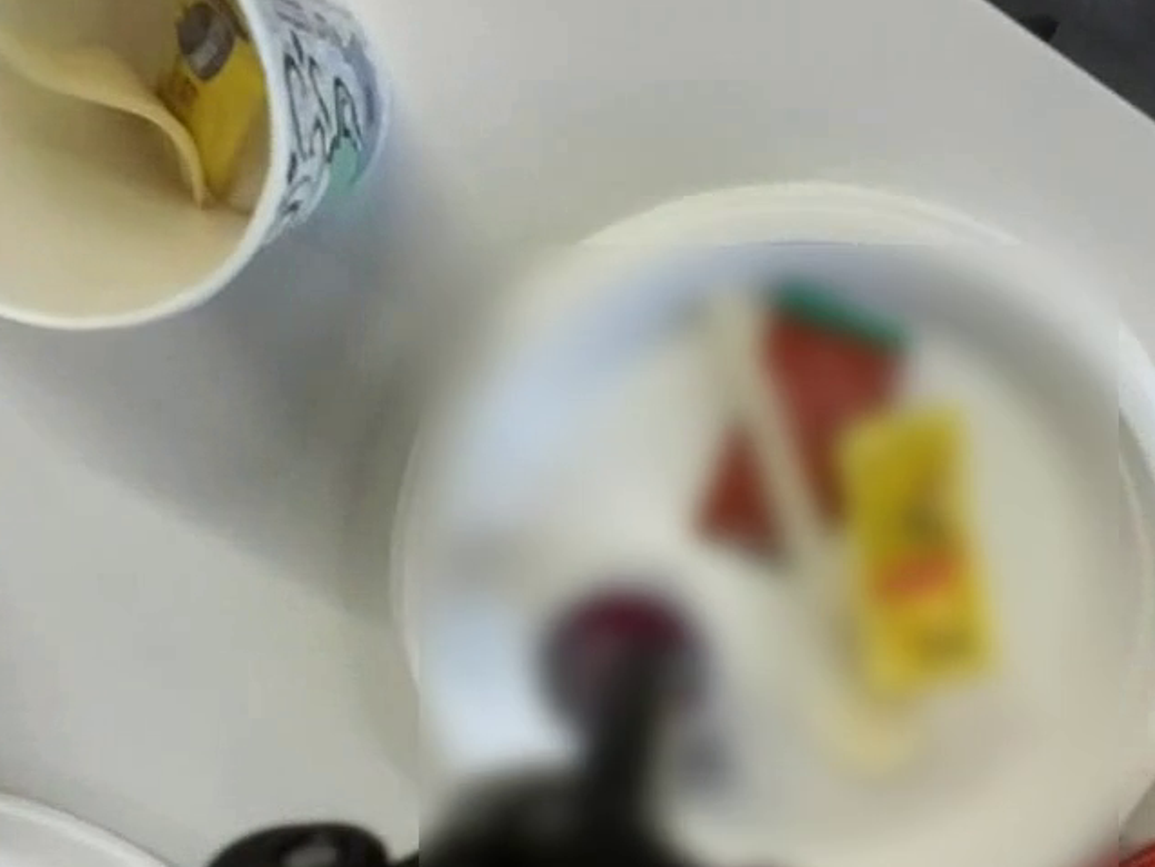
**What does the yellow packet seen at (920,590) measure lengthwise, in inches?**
3.2 inches

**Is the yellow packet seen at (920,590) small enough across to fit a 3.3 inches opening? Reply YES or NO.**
YES

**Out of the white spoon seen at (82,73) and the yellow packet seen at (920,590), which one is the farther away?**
The yellow packet

